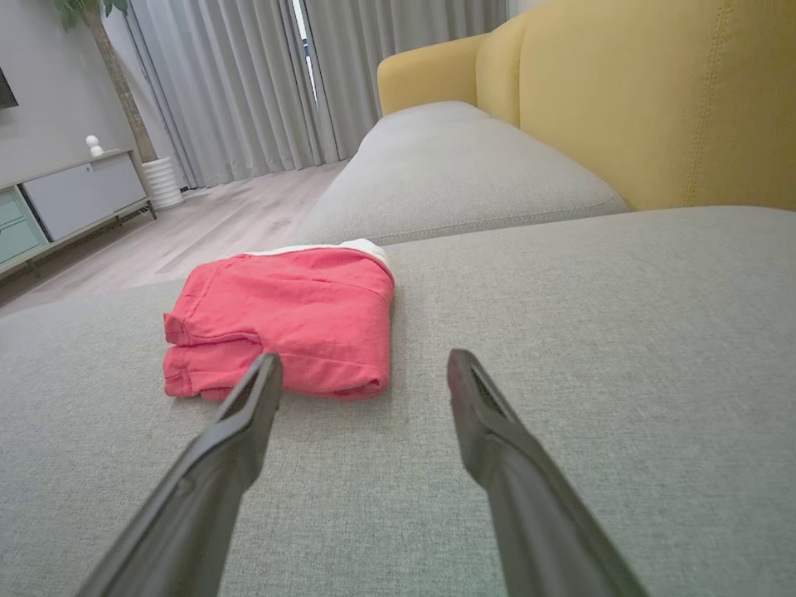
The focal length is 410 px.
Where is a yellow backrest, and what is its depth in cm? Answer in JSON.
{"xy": [710, 98], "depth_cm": 46.4}
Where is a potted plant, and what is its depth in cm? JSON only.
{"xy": [153, 164], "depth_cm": 301.4}
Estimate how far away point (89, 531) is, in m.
0.209
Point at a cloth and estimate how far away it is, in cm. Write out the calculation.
Location: (293, 301)
Endpoints: (164, 318), (389, 320)
Apparent size = sqrt((389 - 164)^2 + (320 - 318)^2) = 225 px
Actual size ≈ 14.9 cm
Distance from the camera = focal length * actual size / apparent size = 410 * 14.9 / 225 = 27.2 cm
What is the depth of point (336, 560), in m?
0.174
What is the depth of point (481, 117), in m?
1.542
